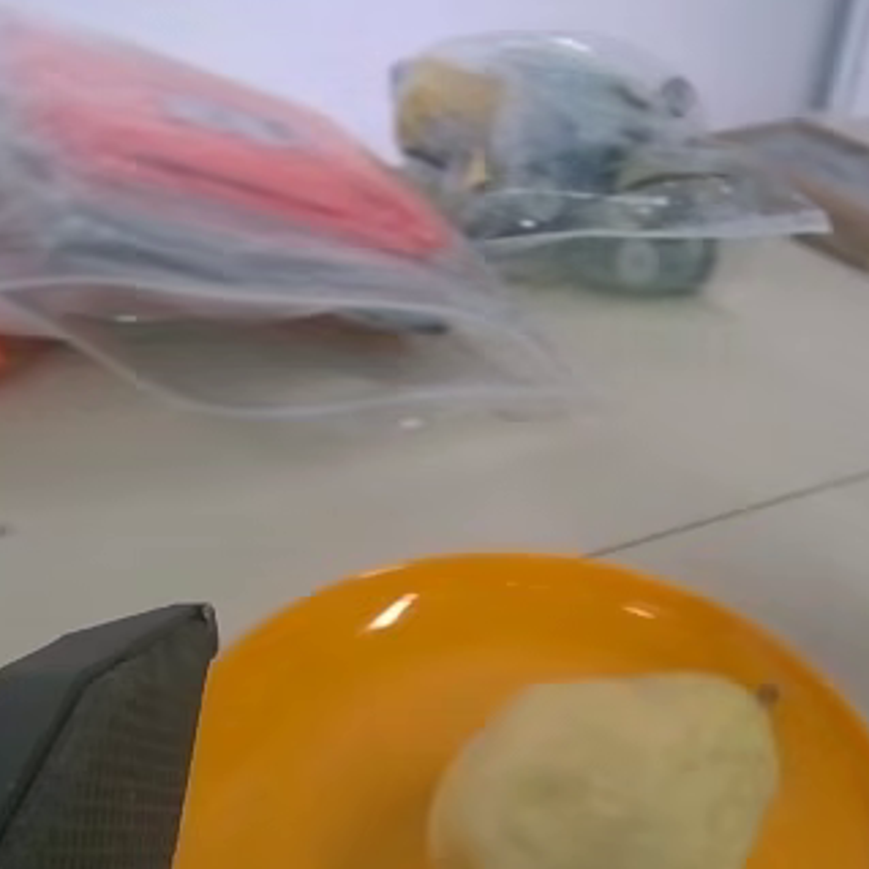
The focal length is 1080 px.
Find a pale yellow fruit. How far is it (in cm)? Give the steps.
Pixel: (597, 818)
Edges: (432, 847), (760, 819)
Size in pixels = √((760 - 432)² + (847 - 819)²) = 329 px
Physical size ≈ 7.1 cm
Distance from the camera = focal length · physical size / size in pixels = 1080 · 7.1 / 329 = 23.3 cm
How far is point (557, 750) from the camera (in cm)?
22.3
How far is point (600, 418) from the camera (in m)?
0.454
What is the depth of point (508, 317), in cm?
43.0
